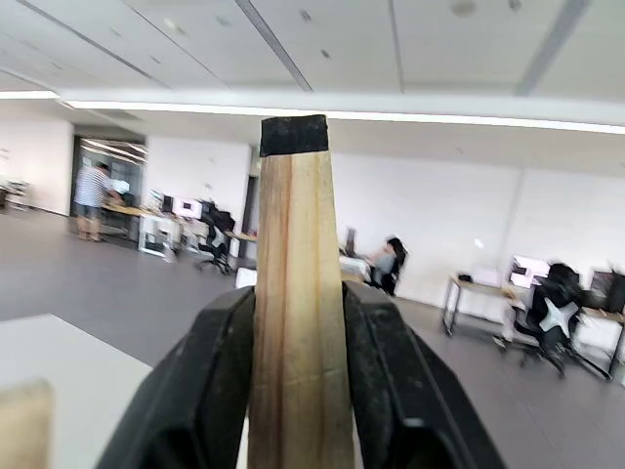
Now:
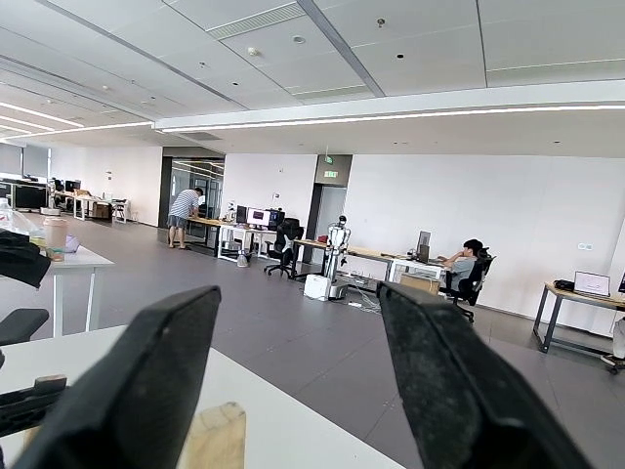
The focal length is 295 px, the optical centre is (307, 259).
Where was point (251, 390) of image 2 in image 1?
hidden
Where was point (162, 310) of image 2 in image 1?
on the gripper
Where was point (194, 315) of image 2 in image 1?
on the gripper
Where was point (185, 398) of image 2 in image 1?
on the gripper
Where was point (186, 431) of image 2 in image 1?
on the gripper
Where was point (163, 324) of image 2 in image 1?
on the gripper
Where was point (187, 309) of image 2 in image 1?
on the gripper
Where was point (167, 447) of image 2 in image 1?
on the gripper
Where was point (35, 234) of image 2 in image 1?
out of view
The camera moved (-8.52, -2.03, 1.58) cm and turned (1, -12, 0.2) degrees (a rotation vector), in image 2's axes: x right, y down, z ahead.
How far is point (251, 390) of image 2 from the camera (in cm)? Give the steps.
Match in image 1: hidden, so can't triangulate
Depth ≈ 57.0 cm
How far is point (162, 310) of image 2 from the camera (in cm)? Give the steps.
Match in image 1: it moves with the camera, so can't triangulate
Depth ≈ 7.4 cm
